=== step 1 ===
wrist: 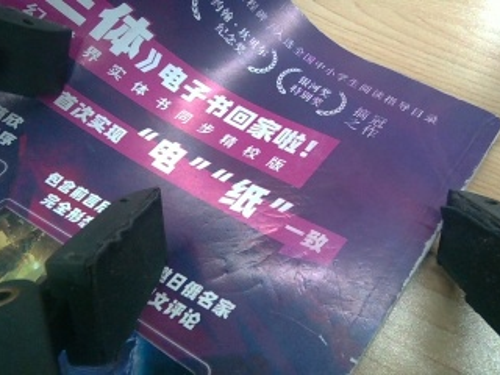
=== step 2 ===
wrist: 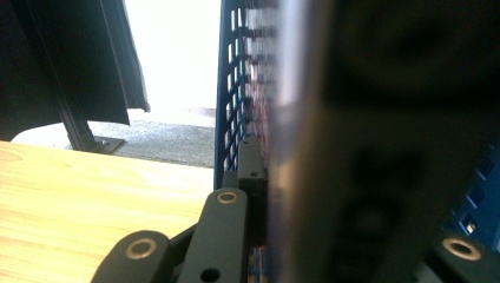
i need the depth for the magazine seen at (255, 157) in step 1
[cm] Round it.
12 cm
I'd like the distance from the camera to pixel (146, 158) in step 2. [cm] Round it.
139 cm
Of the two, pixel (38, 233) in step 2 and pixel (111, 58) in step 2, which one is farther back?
pixel (111, 58) in step 2
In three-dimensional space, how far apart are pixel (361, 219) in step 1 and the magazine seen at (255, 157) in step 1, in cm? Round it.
4 cm
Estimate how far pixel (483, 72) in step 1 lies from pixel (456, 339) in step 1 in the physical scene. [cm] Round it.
11 cm
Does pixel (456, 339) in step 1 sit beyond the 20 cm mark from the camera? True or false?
false
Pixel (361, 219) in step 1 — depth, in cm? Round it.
10 cm
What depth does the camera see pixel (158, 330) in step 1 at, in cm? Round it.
9 cm
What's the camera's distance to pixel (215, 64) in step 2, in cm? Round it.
161 cm
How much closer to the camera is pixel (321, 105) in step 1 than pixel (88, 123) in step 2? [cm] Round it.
147 cm
